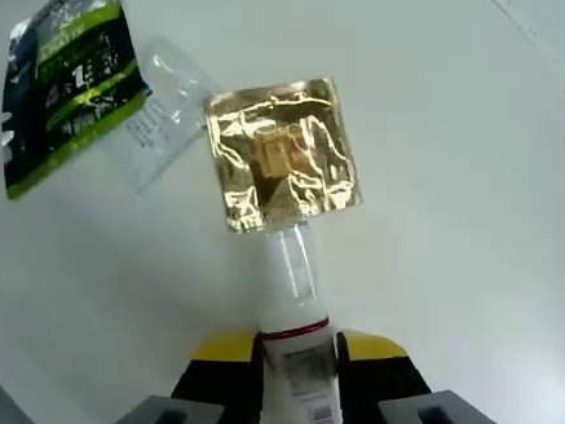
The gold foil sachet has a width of 0.064 m.
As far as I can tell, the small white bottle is 0.124 m from the camera.
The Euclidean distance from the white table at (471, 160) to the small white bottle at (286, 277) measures 0.126 m.
